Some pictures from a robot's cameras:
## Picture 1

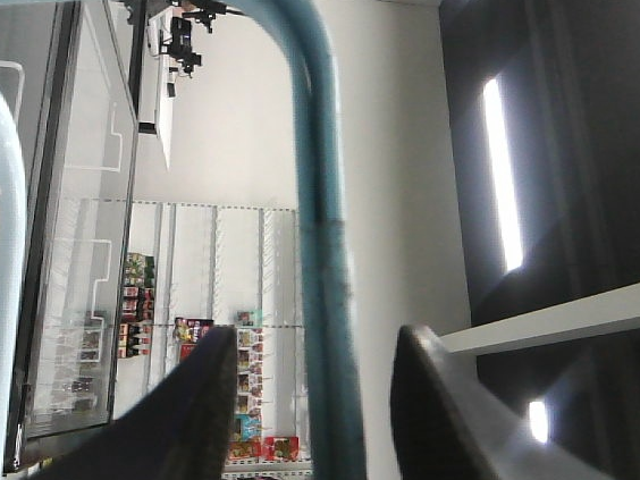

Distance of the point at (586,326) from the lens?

2737 mm

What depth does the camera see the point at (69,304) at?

1031 mm

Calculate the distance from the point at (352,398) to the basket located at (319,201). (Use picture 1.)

36 mm

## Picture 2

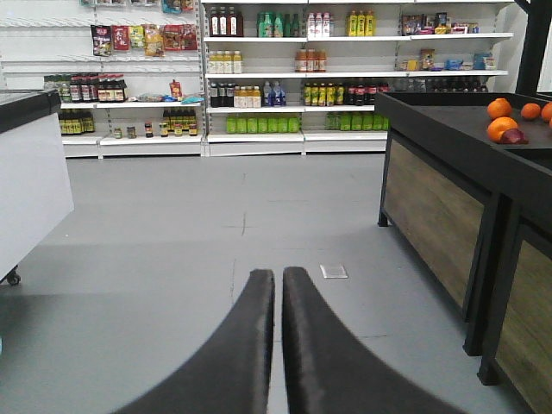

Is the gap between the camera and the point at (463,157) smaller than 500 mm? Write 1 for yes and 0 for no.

0

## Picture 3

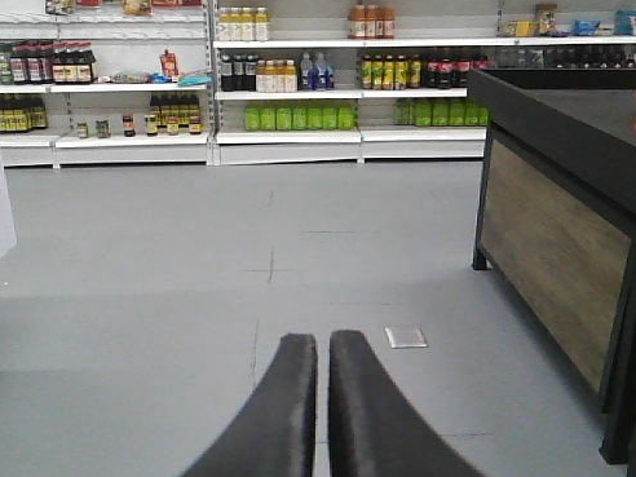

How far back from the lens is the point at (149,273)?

2456 mm

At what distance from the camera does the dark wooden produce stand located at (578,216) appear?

1562 mm

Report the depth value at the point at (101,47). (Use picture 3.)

3969 mm

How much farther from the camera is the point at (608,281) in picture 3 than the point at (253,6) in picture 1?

1309 mm

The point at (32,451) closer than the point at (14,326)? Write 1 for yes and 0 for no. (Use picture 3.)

1

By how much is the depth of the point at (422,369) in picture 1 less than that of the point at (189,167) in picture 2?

3485 mm

